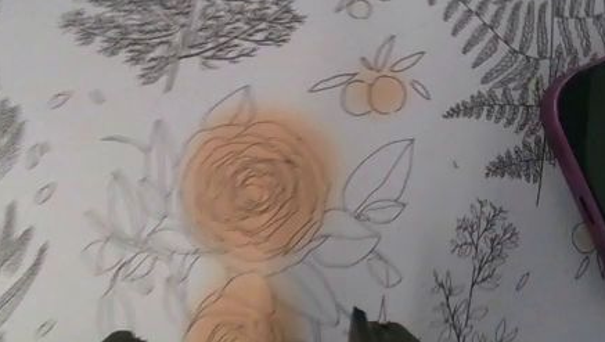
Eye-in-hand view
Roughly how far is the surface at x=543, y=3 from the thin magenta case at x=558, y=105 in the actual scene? About 1.2 inches, straight-line.
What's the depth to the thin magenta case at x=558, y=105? I'd say 6.4 inches.
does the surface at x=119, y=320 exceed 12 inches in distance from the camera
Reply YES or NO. NO
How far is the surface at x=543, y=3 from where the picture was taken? Looks like 6.7 inches.
